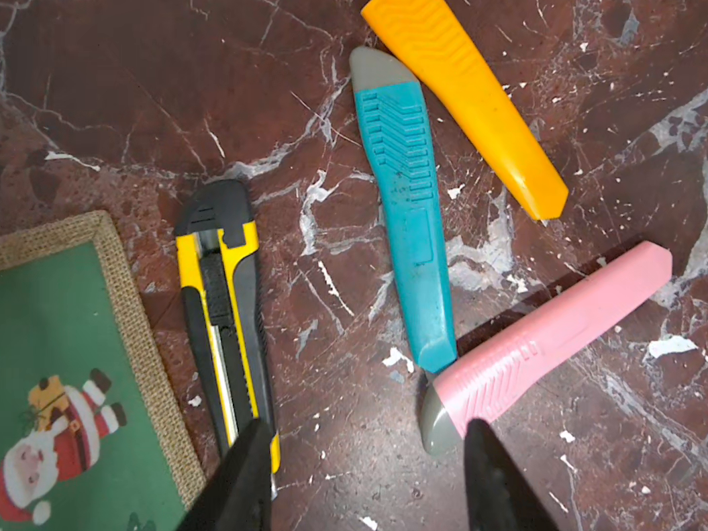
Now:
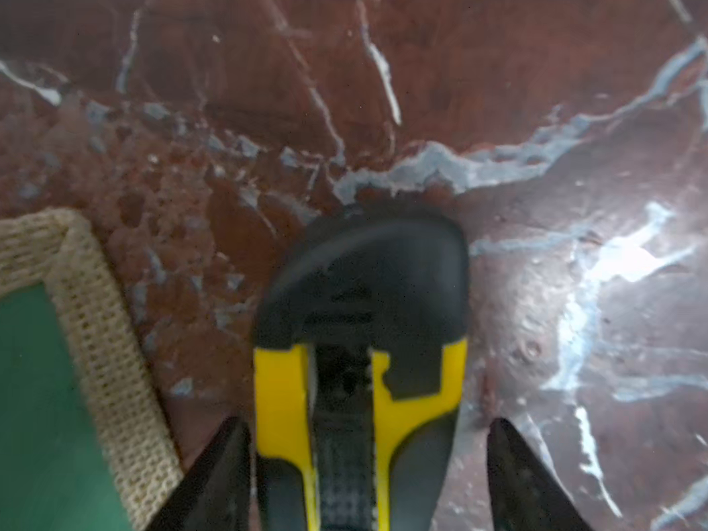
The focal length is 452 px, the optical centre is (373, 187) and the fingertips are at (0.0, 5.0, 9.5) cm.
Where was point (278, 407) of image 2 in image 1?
[187, 262]
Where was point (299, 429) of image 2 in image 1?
[196, 271]
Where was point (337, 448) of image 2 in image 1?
[212, 281]
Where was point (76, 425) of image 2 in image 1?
[104, 306]
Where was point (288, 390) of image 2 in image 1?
[190, 253]
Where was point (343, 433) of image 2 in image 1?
[213, 272]
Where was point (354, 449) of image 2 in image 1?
[218, 278]
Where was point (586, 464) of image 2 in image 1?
[330, 289]
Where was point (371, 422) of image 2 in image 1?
[222, 262]
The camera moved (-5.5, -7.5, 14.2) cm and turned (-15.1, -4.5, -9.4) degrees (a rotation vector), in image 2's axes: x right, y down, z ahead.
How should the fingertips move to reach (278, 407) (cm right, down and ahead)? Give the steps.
Match in image 1: (187, 262)
Lens distortion: small
Corrected for the turn = (187, 262) rotated by (15.1, 4.5, 9.4) degrees = (228, 114)
Shift in y = 114 - 407 = -293 px
Pixels from centre = 114 - 187 = -73 px
Depth = (focal length · move down - pixels from centre · move ahead) / shift = (452 · (-7.5) - (-73) · 14.2) / (-293) = (-3390 - (-1036.6)) / (-293) = -2353.4 / (-293) = 8.0 cm
Right of the camera ≈ -1.7 cm
Down from the camera ≈ 3.7 cm
From the fingertips = (right, down, depth) - fingertips = (-1.7, 3.7, 8.0) - (0.0, 5.0, 9.5) = (-1.7, -1.3, -1.5) cm
Between the fingers? no
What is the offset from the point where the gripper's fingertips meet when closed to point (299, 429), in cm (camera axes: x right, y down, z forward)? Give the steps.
Match in image 1: (196, 271)
Lens distortion: small
Corrected for the turn = (196, 271) rotated by (15.1, 4.5, 9.4) degrees = (235, 125)
Shift in y = 125 - 429 = -304 px
Pixels from centre = 125 - 187 = -62 px
Depth = (focal length · move down - pixels from centre · move ahead) / shift = (452 · (-7.5) - (-62) · 14.2) / (-304) = (-3390 - (-880.4)) / (-304) = -2509.6 / (-304) = 8.3 cm
Right of the camera ≈ -1.4 cm
Down from the camera ≈ 4.1 cm
From the fingertips = (right, down, depth) - fingertips = (-1.4, 4.1, 8.3) - (0.0, 5.0, 9.5) = (-1.4, -0.9, -1.2) cm
Between the fingers? maybe
